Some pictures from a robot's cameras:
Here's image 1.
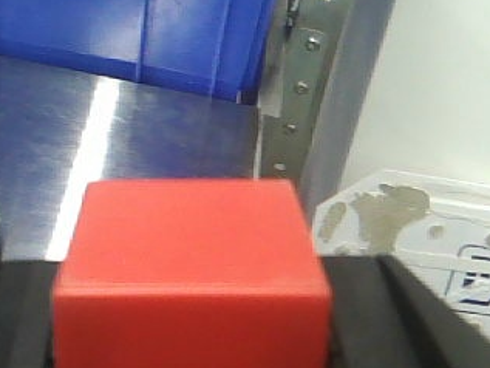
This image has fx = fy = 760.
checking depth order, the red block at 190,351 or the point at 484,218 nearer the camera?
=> the red block at 190,351
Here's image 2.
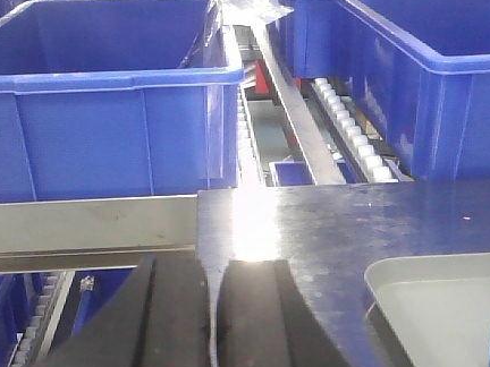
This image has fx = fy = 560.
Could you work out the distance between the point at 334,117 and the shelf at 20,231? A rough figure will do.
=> 21 inches
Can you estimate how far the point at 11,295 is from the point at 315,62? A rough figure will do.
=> 31 inches
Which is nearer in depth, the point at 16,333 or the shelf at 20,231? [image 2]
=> the shelf at 20,231
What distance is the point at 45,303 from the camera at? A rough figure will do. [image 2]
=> 53 inches
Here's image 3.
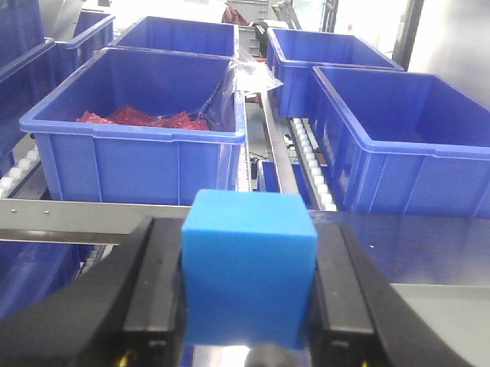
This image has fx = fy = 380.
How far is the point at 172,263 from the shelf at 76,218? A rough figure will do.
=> 26 inches
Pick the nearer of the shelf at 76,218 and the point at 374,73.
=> the shelf at 76,218
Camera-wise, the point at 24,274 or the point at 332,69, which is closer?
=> the point at 332,69
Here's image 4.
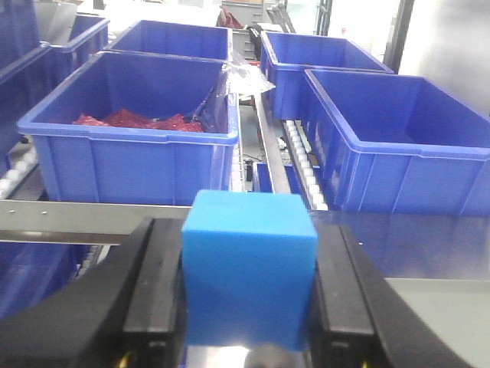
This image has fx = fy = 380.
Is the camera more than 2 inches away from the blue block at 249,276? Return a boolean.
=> true
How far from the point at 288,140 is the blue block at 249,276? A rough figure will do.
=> 38 inches
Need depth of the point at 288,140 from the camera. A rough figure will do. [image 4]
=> 42 inches
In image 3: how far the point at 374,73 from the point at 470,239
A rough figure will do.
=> 21 inches
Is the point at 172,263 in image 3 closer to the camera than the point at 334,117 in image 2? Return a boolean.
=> true
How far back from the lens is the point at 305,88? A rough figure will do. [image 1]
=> 30 inches
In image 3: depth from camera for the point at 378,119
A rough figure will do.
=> 42 inches
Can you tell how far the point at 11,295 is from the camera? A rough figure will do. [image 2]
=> 45 inches
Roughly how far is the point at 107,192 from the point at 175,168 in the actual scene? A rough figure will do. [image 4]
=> 5 inches
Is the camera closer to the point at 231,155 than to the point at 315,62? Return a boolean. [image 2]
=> true
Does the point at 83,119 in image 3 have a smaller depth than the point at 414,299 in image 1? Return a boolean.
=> false
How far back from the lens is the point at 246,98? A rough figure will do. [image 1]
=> 26 inches
